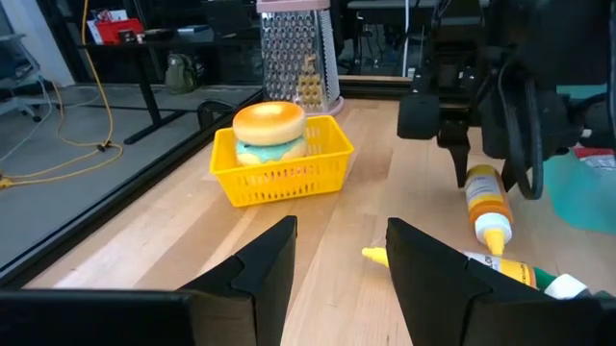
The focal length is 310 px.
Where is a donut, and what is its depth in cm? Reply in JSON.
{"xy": [270, 121], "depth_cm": 32.9}
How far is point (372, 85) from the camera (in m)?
0.664
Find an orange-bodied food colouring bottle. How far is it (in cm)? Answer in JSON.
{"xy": [486, 193], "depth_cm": 28.0}
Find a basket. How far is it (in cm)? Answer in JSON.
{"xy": [306, 176], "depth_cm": 33.9}
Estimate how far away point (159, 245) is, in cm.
30.8
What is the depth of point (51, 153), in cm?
244.1
